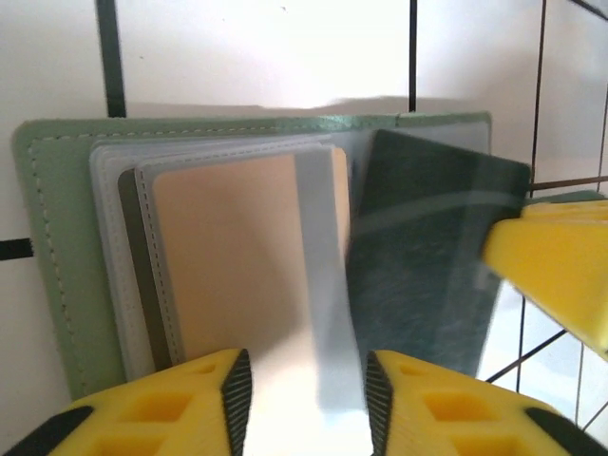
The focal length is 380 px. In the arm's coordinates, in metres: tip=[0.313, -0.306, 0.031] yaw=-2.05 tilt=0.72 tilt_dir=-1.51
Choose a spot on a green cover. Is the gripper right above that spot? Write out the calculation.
Green cover: at (51, 149)
Going straight down, the gripper lands at: (283, 352)
Gap right in the picture ≈ -0.050 m
Gap up in the picture ≈ 0.052 m
Picture right, in the arm's axes = (cos(yaw), sin(yaw)) = (cos(-2.05), sin(-2.05)) = (-0.461, -0.887)
Picture up, in the arm's axes = (-sin(yaw), cos(yaw)) = (0.887, -0.461)
Move = gap right · picture right + gap up · picture up = -0.050 · (-0.461, -0.887) + 0.052 · (0.887, -0.461) = (0.069, 0.020) m
New position = tip + move = (0.313, -0.306) + (0.069, 0.020) = (0.382, -0.286) m
Distance to move = √(0.069² + 0.020²) = 0.072 m
Lined up (within 0.02 m)? 0.072 ≥ 0.02, so no
